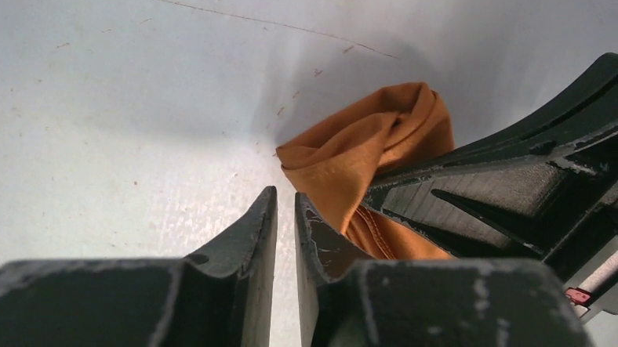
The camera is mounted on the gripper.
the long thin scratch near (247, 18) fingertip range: 0.084 metres
